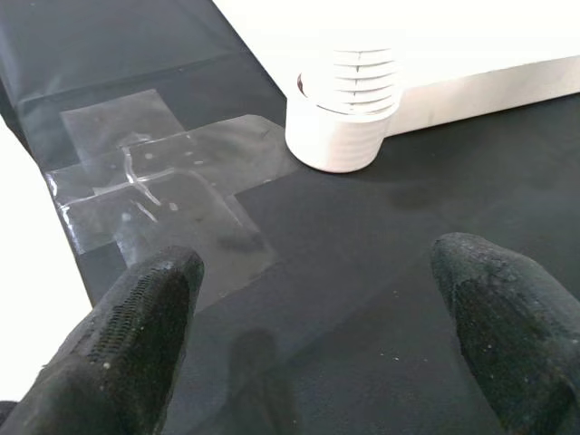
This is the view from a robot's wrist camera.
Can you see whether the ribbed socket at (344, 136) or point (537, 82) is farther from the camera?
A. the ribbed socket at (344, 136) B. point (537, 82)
B
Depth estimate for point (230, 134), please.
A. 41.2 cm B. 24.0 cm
B
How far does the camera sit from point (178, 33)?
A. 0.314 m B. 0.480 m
A
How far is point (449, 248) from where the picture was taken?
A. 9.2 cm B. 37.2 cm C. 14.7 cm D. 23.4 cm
A
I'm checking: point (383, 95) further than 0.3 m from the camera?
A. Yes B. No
B
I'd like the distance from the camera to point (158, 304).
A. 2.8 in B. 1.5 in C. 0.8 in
A
